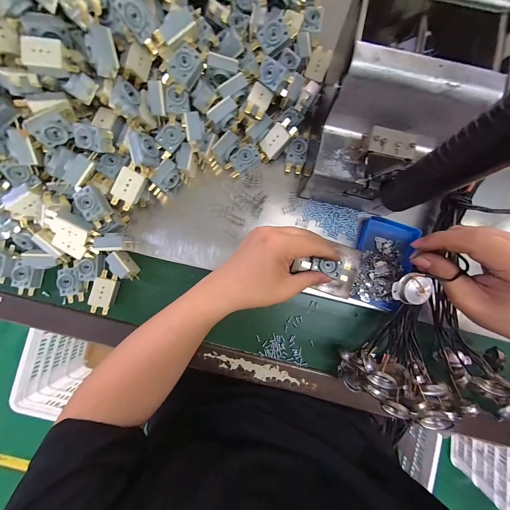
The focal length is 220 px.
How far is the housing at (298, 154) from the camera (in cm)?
30.2
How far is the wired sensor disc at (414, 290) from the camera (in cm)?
18.2
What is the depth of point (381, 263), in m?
0.283
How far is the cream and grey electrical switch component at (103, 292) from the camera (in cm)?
30.6
